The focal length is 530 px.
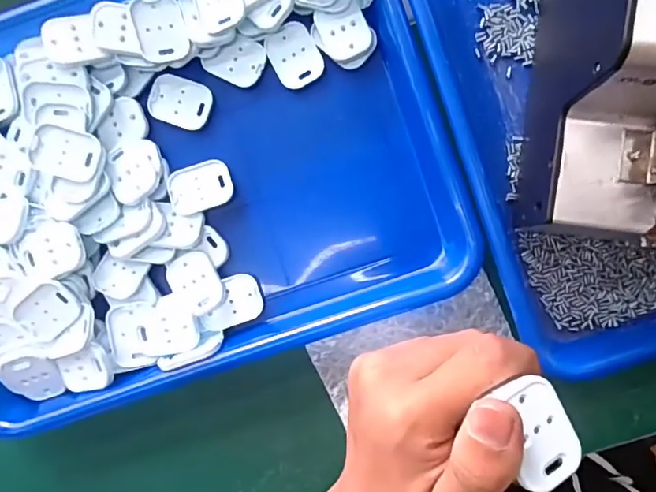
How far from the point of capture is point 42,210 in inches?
13.46

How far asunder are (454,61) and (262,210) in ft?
0.507

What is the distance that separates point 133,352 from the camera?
34.5 cm

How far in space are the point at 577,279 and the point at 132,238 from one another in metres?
0.281

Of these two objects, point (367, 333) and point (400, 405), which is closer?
point (400, 405)

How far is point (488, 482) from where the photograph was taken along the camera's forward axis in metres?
0.183

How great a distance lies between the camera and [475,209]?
0.310 meters

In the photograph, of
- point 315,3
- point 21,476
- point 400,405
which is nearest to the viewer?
point 400,405

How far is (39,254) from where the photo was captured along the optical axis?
333 mm

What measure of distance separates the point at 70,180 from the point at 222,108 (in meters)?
0.102

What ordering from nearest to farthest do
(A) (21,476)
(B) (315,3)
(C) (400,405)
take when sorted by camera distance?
(C) (400,405), (B) (315,3), (A) (21,476)

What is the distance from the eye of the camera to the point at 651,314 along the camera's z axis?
32.0cm

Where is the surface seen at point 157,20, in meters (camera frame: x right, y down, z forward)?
(-0.104, -0.138, 0.331)

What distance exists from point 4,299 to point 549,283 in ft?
1.115

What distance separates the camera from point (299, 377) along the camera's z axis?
348 millimetres

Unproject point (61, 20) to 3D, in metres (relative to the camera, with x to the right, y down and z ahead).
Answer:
(-0.160, -0.135, 0.330)

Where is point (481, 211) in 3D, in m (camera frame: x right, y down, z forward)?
(0.091, -0.020, 0.310)

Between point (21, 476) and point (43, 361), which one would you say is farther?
point (21, 476)

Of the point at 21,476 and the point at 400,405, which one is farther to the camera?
the point at 21,476

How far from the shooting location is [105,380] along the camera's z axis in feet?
1.104

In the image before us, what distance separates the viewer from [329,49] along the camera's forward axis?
1.092ft

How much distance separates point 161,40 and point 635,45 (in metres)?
0.264

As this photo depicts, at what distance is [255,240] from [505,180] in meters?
0.165
